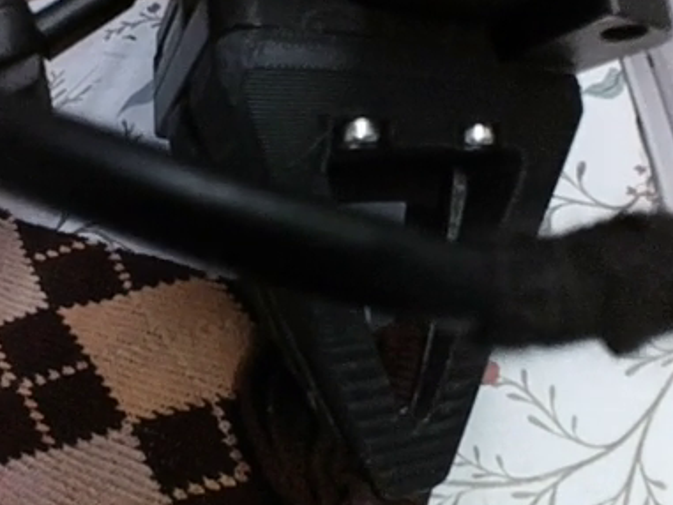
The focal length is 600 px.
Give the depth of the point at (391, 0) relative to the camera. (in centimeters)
8.0 cm
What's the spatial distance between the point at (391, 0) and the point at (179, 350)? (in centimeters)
8.0 cm
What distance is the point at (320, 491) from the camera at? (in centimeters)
9.8 cm
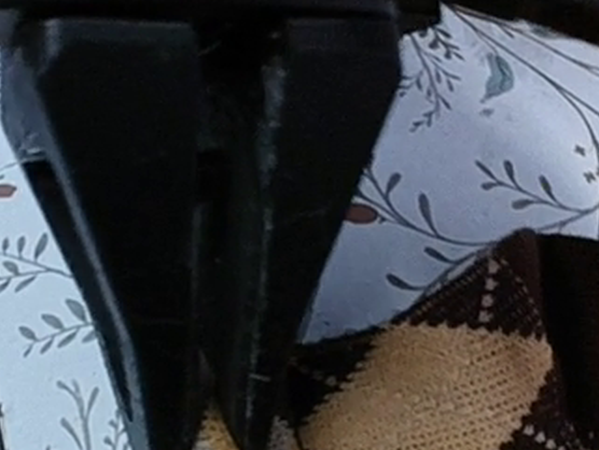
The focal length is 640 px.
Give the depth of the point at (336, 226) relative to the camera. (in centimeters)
9.0 cm
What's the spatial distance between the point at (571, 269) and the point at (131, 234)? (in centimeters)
9.4 cm
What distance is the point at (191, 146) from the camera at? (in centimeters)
7.4 cm
